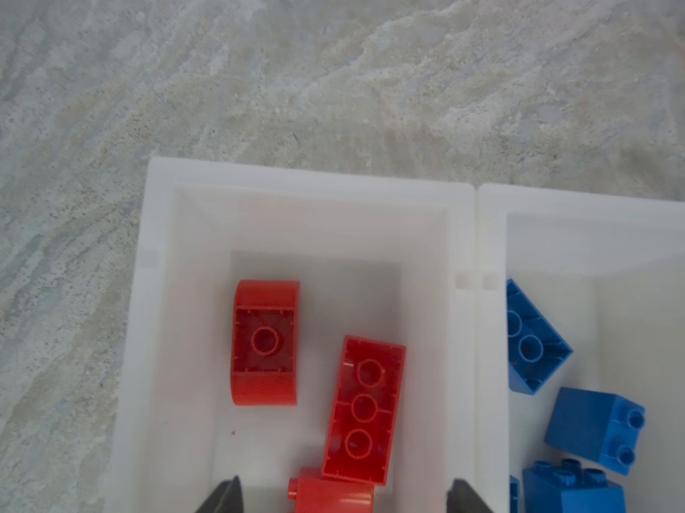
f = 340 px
The blue bin seen at (629, 204) stays put; if you carried the rounded red brick seen at (332, 512) there, would you move it right or left across the image? Answer: right
left or right: which way does the blue bin seen at (629, 204) go to reach the red bin seen at (312, 175)? Answer: left
Which way in the image, up or down, should the robot move the red bin seen at (312, 175) to put it at the rounded red brick seen at (332, 512)? Answer: down
The rounded red brick seen at (332, 512) stays where it is. Does the blue bin seen at (629, 204) need to move up or down in the image to get there? Answer: down
If the gripper moves 35 millimeters straight forward, do its fingertips undershoot the position level with the red bin seen at (312, 175)? Answer: yes
